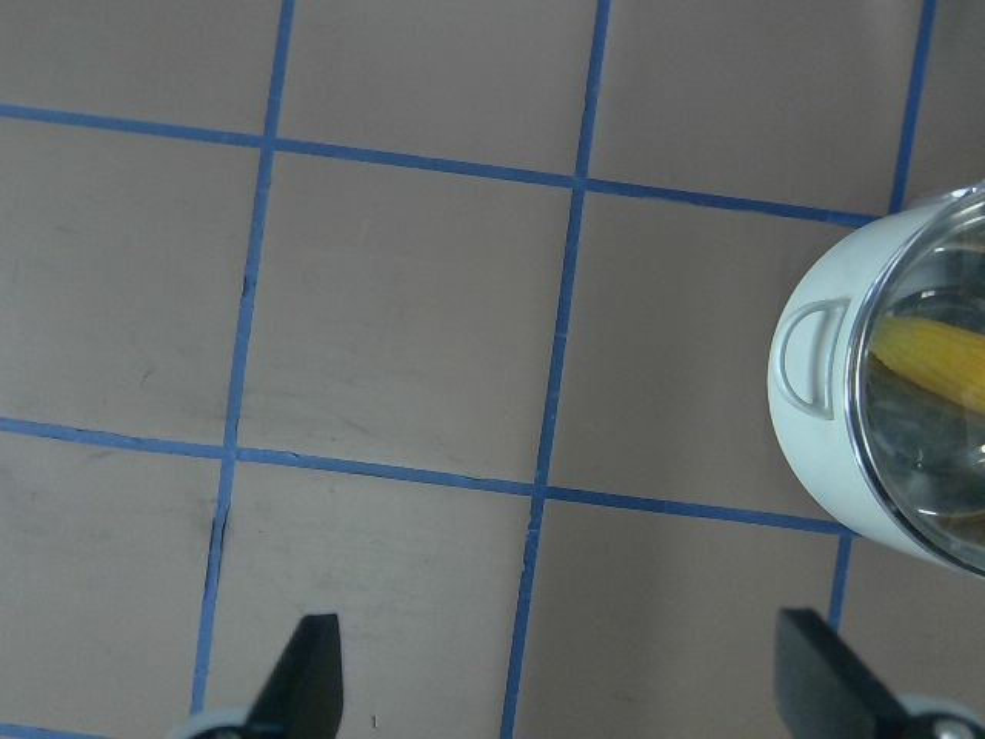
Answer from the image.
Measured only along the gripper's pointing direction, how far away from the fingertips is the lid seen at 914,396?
around 0.347 m
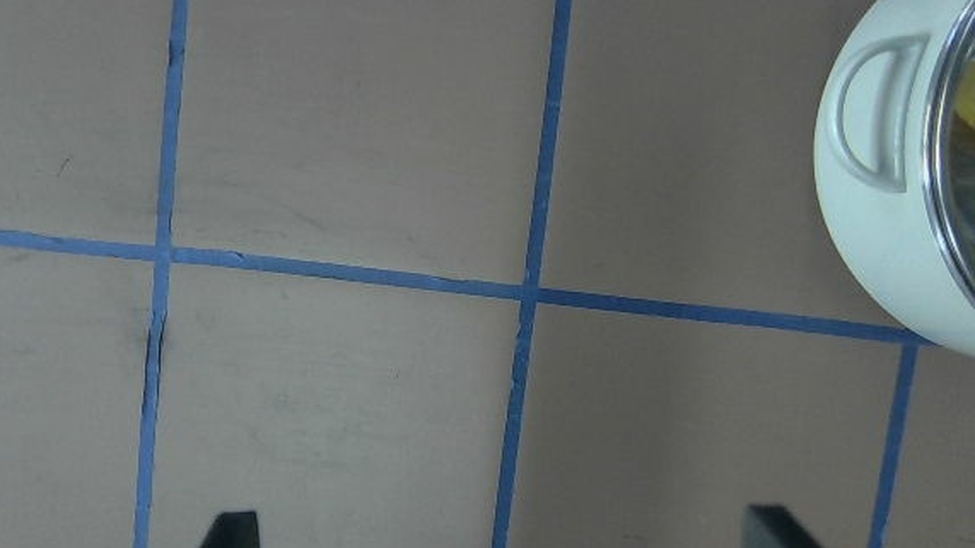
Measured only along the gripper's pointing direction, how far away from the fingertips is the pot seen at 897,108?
around 0.221 m
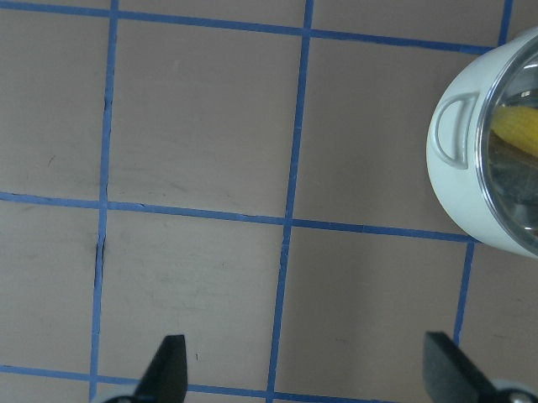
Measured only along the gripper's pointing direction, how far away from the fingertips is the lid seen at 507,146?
around 0.296 m
